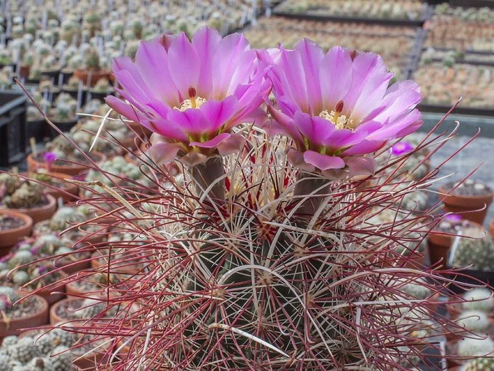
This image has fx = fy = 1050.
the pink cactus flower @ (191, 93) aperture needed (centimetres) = 6.5
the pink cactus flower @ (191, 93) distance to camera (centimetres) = 41.0
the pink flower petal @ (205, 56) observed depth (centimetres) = 41.5
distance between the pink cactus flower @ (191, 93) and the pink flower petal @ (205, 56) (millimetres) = 17
